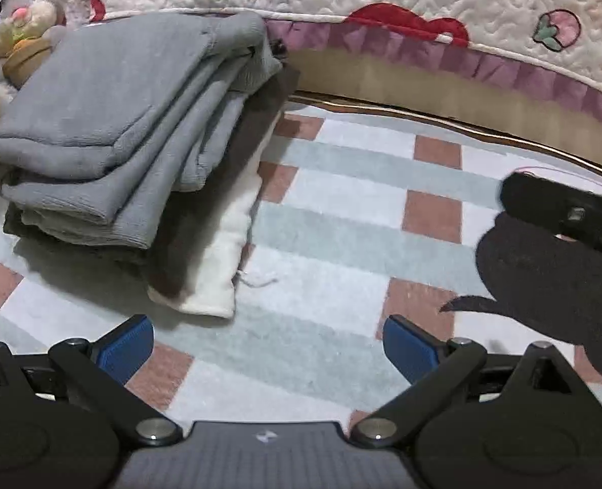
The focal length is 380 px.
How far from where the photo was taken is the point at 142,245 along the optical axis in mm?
243

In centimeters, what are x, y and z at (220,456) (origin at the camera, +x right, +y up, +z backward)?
(-1.2, -3.5, -5.5)

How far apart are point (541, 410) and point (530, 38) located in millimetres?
543

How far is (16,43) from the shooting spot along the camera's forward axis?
416 mm

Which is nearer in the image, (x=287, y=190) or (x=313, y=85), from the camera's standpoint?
(x=287, y=190)

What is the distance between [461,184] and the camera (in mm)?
444

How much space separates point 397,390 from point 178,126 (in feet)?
0.905

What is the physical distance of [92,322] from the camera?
0.319 metres

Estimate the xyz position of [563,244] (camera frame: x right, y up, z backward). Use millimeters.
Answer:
(317, -2, -376)

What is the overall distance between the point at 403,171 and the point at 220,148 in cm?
24.6

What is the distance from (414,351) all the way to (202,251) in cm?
24.2

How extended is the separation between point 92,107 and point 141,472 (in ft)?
0.993

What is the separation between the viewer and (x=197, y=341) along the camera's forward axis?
0.312 metres

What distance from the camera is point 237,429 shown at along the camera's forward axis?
0.203ft

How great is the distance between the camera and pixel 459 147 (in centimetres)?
49.7

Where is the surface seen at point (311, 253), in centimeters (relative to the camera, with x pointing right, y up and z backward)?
(1.1, -0.9, -37.5)

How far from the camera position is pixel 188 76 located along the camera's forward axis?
0.949 ft

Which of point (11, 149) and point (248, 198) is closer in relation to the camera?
point (11, 149)

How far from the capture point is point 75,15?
1.915 feet

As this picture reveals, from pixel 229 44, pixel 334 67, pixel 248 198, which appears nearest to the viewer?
pixel 229 44

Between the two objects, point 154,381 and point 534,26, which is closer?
point 154,381

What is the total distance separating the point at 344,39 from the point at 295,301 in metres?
0.399

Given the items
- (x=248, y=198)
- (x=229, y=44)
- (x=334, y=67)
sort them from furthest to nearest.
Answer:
(x=334, y=67), (x=248, y=198), (x=229, y=44)
